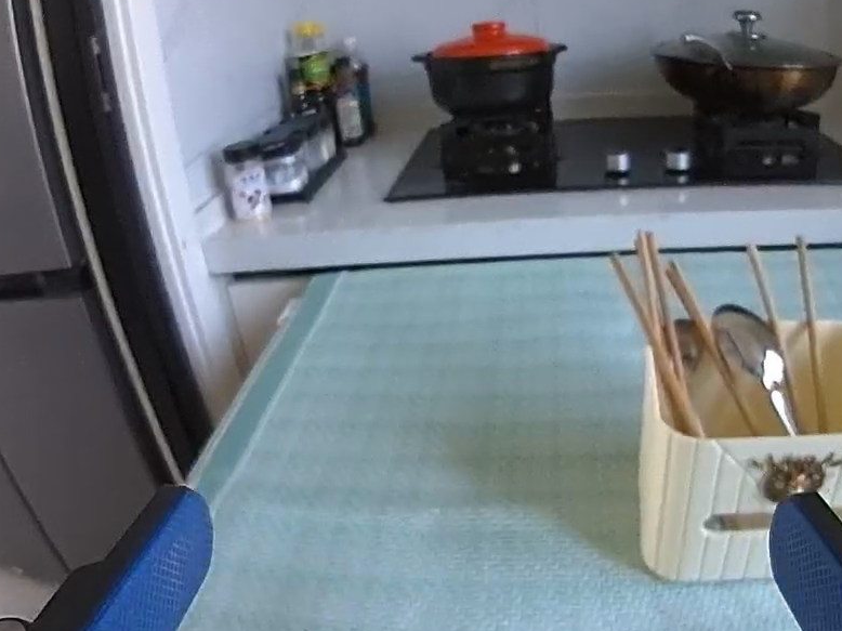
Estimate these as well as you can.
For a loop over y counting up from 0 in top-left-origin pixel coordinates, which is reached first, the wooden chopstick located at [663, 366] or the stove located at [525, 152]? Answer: the stove
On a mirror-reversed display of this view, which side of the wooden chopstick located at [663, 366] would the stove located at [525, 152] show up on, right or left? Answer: right
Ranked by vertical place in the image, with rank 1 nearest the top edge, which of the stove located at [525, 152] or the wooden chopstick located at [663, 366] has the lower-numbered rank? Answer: the stove
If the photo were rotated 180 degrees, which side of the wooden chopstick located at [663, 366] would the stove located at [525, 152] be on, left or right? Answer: right
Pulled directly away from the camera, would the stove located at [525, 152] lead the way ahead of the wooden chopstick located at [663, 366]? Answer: yes
